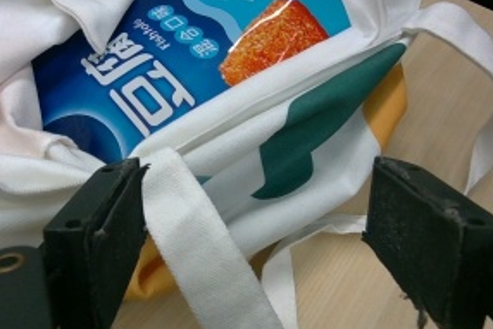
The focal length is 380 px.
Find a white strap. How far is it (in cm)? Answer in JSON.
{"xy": [199, 250], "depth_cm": 12.4}
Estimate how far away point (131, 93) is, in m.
0.21
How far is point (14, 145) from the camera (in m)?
0.18
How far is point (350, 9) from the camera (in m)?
0.26
